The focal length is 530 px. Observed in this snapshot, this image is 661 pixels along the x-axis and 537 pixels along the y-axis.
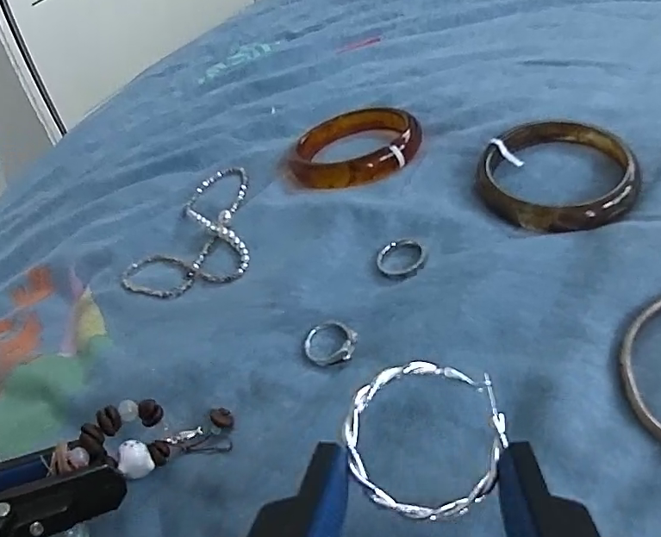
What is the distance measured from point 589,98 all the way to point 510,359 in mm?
188

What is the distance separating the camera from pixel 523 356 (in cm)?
16.2

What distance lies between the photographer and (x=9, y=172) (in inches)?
49.50

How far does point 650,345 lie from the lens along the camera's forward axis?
145 millimetres

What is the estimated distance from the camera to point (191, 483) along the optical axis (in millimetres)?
175

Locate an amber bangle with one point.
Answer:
(356, 148)

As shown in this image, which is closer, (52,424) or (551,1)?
(52,424)

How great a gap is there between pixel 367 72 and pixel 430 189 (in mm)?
189

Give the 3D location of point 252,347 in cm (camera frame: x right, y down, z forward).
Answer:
(-3.2, 3.1, 21.1)

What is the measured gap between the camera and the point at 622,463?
122 millimetres

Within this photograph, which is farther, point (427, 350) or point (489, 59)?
point (489, 59)

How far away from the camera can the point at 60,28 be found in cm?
98.1

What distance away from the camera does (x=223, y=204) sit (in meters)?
0.303

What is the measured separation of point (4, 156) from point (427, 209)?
1.390m

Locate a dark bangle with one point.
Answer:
(557, 176)

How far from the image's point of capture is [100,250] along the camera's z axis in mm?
318

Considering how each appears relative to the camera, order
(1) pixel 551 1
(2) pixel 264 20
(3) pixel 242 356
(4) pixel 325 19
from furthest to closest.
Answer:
1. (2) pixel 264 20
2. (4) pixel 325 19
3. (1) pixel 551 1
4. (3) pixel 242 356

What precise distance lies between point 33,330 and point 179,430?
16.9 cm

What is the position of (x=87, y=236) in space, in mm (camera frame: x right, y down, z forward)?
(-170, -25, 341)

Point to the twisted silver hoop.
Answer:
(423,441)
